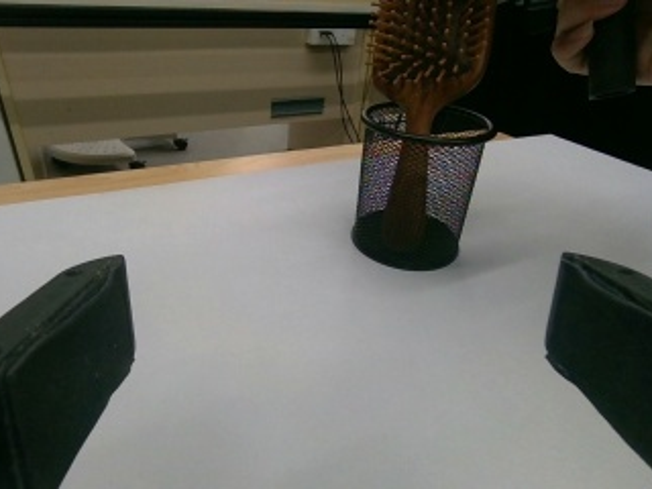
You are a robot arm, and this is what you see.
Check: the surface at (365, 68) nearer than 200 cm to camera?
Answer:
yes
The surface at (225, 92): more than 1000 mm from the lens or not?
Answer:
yes
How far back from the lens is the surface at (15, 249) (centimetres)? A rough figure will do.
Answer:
about 30 cm
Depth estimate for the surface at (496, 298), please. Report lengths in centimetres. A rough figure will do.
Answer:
about 30 cm
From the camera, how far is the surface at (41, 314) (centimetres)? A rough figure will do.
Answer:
about 6 cm
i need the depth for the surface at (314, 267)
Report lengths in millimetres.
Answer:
about 315 mm
